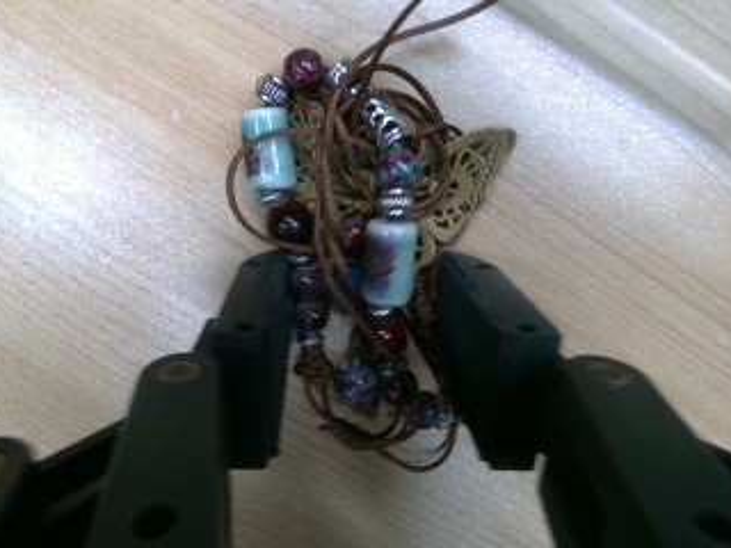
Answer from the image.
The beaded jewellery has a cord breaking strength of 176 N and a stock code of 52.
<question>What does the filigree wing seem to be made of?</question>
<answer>It seems to be made of brass-coloured metal.</answer>
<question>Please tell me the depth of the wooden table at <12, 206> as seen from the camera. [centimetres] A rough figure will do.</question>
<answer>10 cm.</answer>
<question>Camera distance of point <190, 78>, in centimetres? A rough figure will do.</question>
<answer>10 cm.</answer>
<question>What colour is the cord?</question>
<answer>The cord is brown.</answer>
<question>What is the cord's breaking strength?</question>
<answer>The cord's breaking strength is 176 N.</answer>
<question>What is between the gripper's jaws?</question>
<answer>A beaded cord necklace or bracelet</answer>
